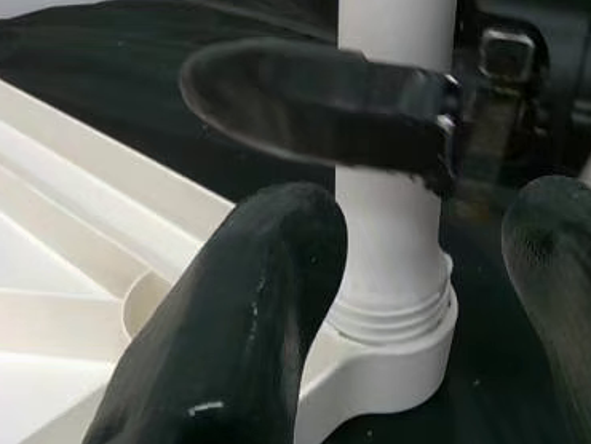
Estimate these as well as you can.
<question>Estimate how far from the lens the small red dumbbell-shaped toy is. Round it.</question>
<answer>This photo doesn't show any small red dumbbell-shaped toy.</answer>
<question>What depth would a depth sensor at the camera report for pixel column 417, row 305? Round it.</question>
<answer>I'd say 9 in.</answer>
